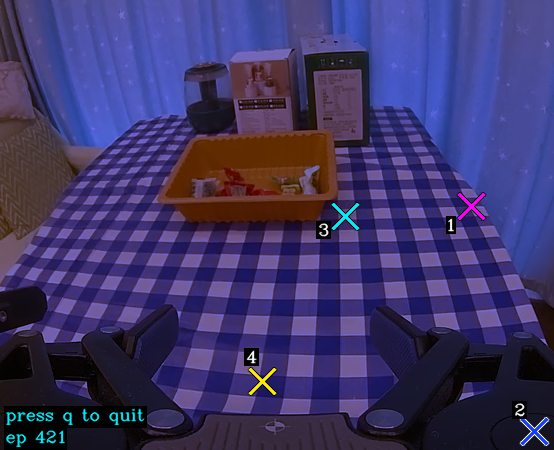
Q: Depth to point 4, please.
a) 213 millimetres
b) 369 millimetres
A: b) 369 millimetres
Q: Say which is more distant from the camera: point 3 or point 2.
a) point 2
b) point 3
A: b) point 3
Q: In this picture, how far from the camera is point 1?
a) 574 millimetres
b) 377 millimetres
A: a) 574 millimetres
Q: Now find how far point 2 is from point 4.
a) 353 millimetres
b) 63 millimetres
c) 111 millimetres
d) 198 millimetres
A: a) 353 millimetres
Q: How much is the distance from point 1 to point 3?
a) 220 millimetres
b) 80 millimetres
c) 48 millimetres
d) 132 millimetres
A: a) 220 millimetres
